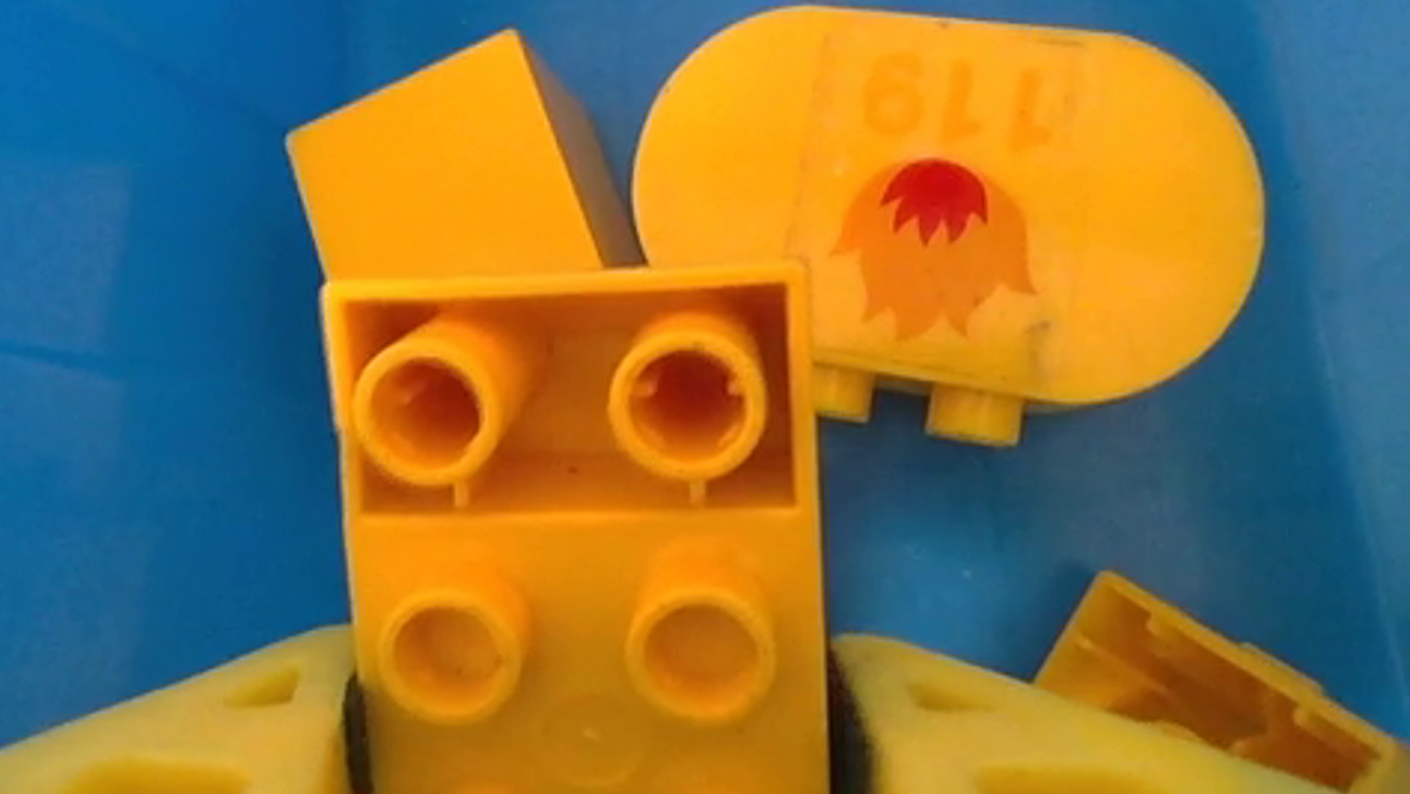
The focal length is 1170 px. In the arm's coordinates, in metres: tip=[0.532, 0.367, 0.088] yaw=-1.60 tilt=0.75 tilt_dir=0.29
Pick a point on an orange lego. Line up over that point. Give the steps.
Orange lego: at (581, 453)
Going straight down, the gripper lands at: (620, 689)
Offset right in the image ~ 0.003 m
Offset up in the image ~ 0.017 m
Image right, in the arm's axes = (cos(yaw), sin(yaw)) = (cos(-1.60), sin(-1.60)) = (-0.029, -1.000)
Image up, in the arm's axes = (-sin(yaw), cos(yaw)) = (1.000, -0.029)
Move = offset right * image right + offset up * image up = 0.003 * (-0.029, -1.000) + 0.017 * (1.000, -0.029) = (0.017, -0.003) m
Target = tip + move = (0.532, 0.367) + (0.017, -0.003) = (0.549, 0.364) m
Distance to move = sqrt(0.017**2 + (-0.003)**2) = 0.017 m
Lined up before moving (within 0.02 m)? 0.017 < 0.02, so yes
